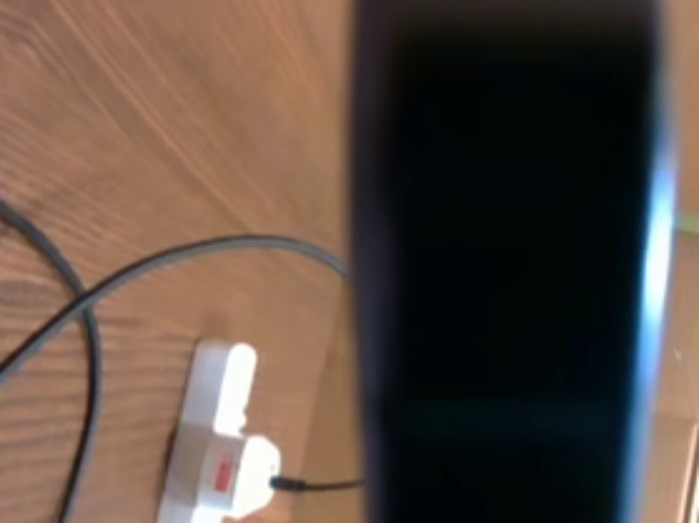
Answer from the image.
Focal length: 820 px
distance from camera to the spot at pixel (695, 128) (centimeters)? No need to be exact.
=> I'd estimate 67 cm.
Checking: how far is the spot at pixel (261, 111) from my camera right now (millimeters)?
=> It's roughly 584 mm from the lens.
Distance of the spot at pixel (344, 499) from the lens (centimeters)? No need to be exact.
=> Looks like 92 cm.
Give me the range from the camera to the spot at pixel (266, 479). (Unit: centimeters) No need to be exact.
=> Somewhere near 54 cm.
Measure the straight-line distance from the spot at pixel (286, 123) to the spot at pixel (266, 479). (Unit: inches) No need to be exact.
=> Straight line: 11 in.
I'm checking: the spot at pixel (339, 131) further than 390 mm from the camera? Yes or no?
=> Yes
